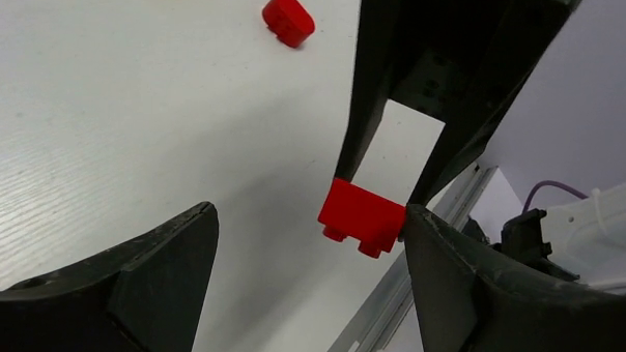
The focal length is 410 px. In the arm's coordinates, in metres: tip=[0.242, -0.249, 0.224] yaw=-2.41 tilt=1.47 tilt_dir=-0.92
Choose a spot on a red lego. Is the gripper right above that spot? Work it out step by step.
Red lego: pixel (356, 213)
Going straight down, the gripper lands at: (124, 307)
Offset right in the image: about 0.029 m
Offset up in the image: about 0.009 m
Image right, in the arm's axes = (cos(yaw), sin(yaw)) = (cos(-2.41), sin(-2.41)) = (-0.744, -0.668)
Image up, in the arm's axes = (-sin(yaw), cos(yaw)) = (0.668, -0.744)
Move = offset right * image right + offset up * image up = 0.029 * (-0.744, -0.668) + 0.009 * (0.668, -0.744) = (-0.016, -0.026) m
Goal = tip + move = (0.242, -0.249) + (-0.016, -0.026) = (0.226, -0.275) m
Distance to move = sqrt((-0.016)^2 + (-0.026)^2) = 0.031 m
Lined up (within 0.02 m)? 0.031 >= 0.02, so no
